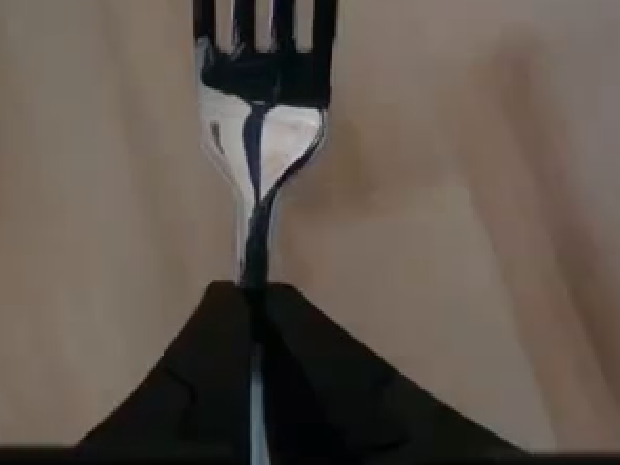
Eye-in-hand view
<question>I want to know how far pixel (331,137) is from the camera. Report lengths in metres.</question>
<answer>0.167 metres.</answer>
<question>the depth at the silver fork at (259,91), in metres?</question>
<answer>Its depth is about 0.102 metres.</answer>
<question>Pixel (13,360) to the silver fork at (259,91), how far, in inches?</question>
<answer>Roughly 4.9 inches in a straight line.</answer>
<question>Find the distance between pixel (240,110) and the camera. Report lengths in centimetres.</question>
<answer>I'd say 10.2 centimetres.</answer>
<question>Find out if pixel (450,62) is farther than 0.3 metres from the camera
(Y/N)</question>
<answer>N</answer>
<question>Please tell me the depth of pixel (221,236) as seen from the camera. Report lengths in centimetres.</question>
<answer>Somewhere near 17.2 centimetres.</answer>
